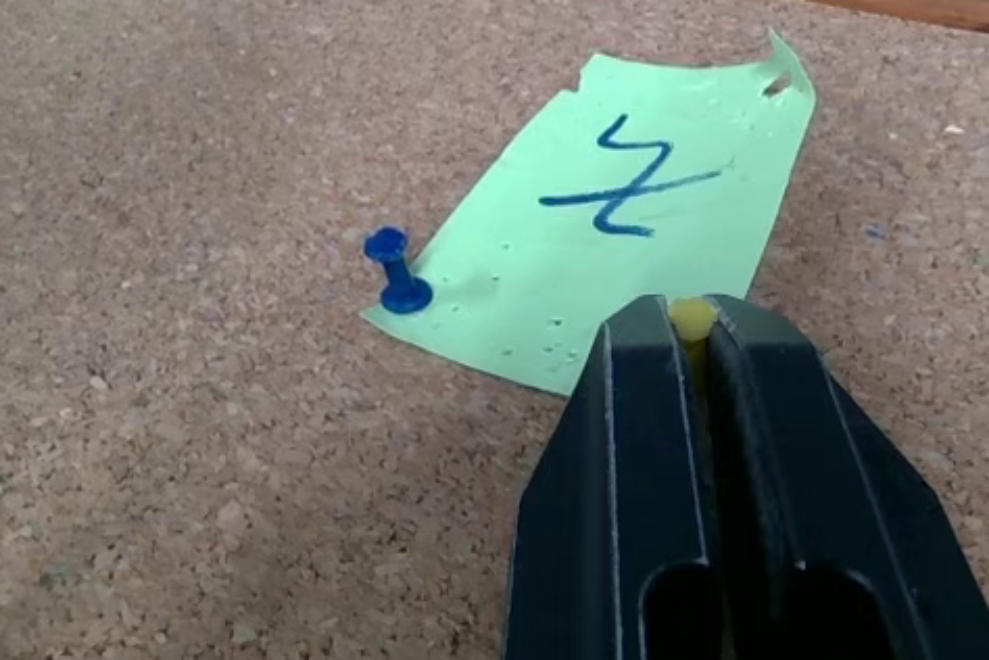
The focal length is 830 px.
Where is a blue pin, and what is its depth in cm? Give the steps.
Pixel: (397, 274)
Edges: (384, 228), (411, 312)
Size in the image = √((411 − 384)² + (312 − 228)²) = 88 px
Physical size ≈ 1.3 cm
Distance = focal length × physical size ÷ size in the image = 830 × 1.3 ÷ 88 = 12.3 cm
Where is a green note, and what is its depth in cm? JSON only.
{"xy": [608, 218], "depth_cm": 13.0}
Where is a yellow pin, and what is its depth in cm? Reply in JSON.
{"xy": [691, 320], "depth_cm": 9.3}
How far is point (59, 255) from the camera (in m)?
0.131
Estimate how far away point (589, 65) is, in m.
0.159
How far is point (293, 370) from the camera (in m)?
0.113
